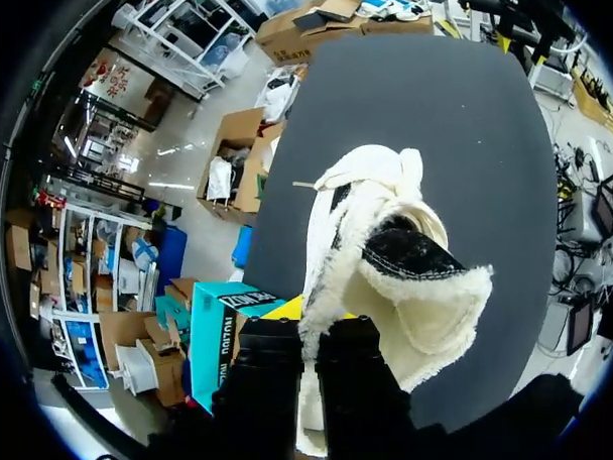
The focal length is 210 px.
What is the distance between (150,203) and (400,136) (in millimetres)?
2702

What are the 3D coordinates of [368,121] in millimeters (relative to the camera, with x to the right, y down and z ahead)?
(137, -239, 414)

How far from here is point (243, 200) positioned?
3.760 feet

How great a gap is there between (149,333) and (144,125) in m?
3.78

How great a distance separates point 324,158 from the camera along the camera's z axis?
0.45 m

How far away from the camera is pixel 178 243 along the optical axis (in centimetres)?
191.6

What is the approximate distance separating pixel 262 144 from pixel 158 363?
1.77 m

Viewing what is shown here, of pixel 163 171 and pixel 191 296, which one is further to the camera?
pixel 163 171

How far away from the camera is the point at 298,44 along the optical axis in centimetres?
115.9

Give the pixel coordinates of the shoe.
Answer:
(389,257)

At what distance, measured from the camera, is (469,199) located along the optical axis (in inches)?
11.73

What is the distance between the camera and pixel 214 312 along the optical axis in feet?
1.42

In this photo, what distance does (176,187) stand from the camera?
2.28m

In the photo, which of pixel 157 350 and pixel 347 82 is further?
pixel 157 350

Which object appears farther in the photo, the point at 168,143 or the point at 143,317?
the point at 168,143

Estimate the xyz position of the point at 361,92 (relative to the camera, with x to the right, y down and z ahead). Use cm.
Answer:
(13.5, -33.9, 43.5)

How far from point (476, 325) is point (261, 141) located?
1300mm

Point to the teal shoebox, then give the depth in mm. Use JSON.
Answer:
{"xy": [221, 332], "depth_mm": 451}

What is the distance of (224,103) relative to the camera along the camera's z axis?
213.0 centimetres
